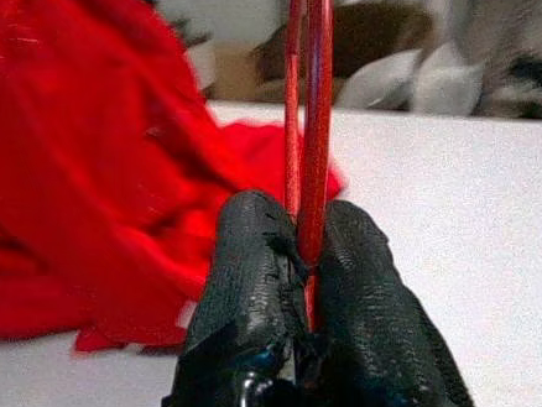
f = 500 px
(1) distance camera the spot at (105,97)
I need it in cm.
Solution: 28 cm.
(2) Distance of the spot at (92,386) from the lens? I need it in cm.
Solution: 29 cm.
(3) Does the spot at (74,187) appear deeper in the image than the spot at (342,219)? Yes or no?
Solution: Yes.
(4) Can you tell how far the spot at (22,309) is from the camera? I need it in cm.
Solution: 31 cm.
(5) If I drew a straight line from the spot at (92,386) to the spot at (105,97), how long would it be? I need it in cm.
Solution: 17 cm.
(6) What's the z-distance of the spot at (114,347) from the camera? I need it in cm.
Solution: 31 cm.
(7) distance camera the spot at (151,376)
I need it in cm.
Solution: 29 cm.
